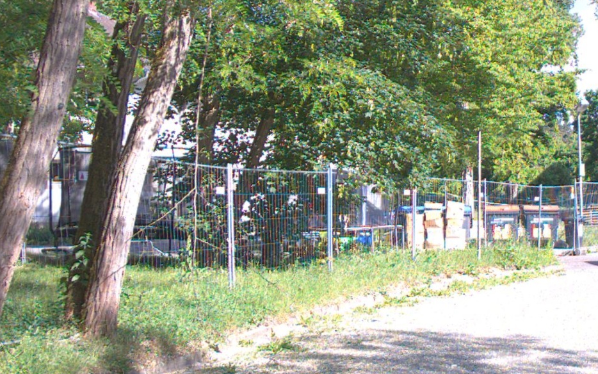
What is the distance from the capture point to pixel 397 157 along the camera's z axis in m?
18.8

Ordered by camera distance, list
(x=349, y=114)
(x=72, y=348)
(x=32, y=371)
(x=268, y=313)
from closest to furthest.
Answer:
(x=32, y=371), (x=72, y=348), (x=268, y=313), (x=349, y=114)

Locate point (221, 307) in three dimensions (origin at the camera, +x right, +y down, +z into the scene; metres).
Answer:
(-0.89, 1.33, 12.17)

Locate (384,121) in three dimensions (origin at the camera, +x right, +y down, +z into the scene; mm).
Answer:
(1533, -1106, 18464)

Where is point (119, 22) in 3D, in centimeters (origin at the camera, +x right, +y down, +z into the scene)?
(-179, -158, 1070)

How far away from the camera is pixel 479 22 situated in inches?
1188

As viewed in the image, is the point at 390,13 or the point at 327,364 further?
the point at 390,13

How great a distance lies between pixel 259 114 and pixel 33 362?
447 inches

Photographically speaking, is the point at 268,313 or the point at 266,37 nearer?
the point at 268,313

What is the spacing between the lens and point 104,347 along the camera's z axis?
9600 millimetres

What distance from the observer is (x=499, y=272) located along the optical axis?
22236 millimetres

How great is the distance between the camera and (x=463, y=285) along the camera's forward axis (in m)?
19.9

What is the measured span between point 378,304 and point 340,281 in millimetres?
720

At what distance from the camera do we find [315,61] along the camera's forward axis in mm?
19509

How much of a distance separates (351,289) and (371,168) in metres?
2.57

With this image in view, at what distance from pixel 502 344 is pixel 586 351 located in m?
1.05

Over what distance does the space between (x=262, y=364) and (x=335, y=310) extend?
524cm

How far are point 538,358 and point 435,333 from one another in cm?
225

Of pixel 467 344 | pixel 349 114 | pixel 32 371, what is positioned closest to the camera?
pixel 32 371

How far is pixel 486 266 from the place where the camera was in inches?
875

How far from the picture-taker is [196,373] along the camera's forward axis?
10.4 meters

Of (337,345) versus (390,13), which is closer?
(337,345)

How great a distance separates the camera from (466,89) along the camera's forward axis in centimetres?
3939
